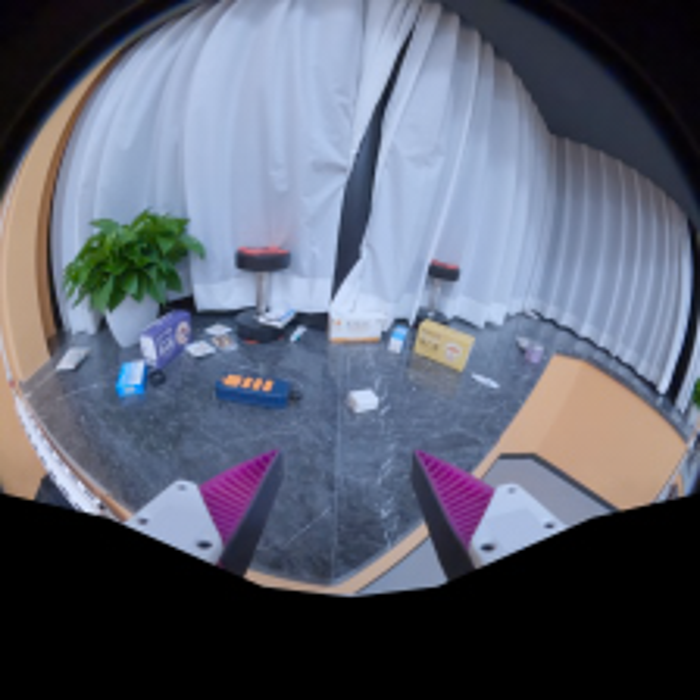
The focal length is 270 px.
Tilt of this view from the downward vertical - 63°
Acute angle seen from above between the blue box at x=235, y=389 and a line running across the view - 3°
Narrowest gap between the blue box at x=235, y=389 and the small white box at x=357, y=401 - 12.7 cm
